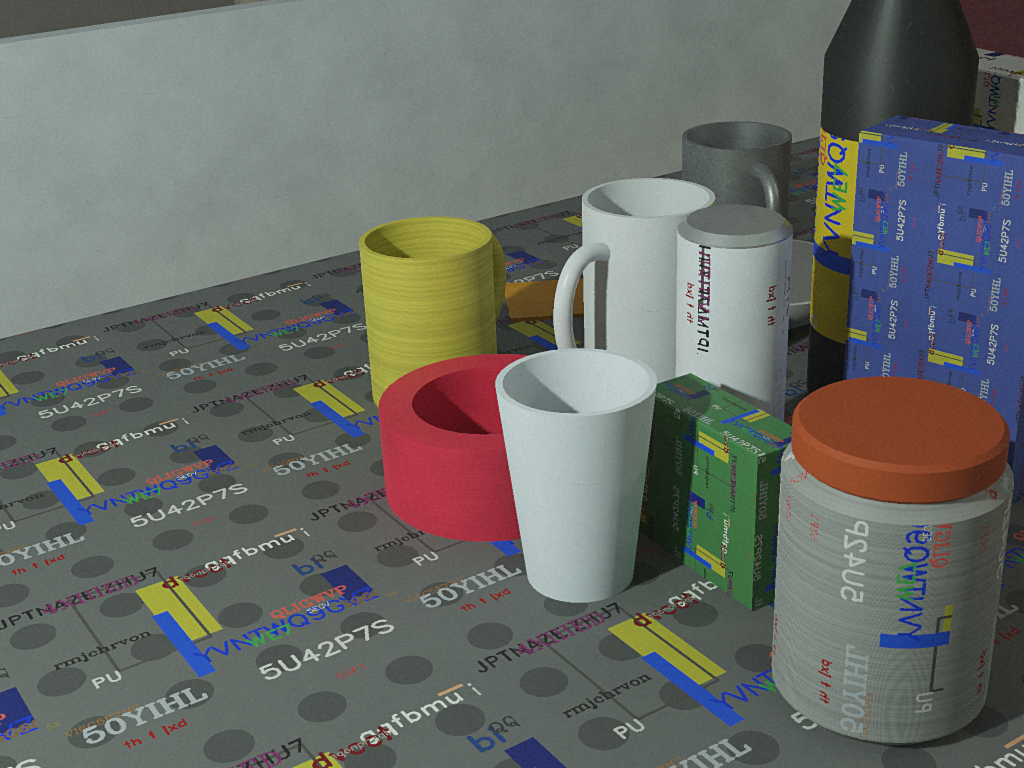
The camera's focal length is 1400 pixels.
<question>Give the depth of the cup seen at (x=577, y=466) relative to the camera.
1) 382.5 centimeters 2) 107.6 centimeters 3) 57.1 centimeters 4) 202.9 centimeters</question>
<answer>3) 57.1 centimeters</answer>
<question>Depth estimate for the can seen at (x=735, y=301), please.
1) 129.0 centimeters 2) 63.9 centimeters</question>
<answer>2) 63.9 centimeters</answer>
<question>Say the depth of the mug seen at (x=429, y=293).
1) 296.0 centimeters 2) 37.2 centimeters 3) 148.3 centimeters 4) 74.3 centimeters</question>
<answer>4) 74.3 centimeters</answer>
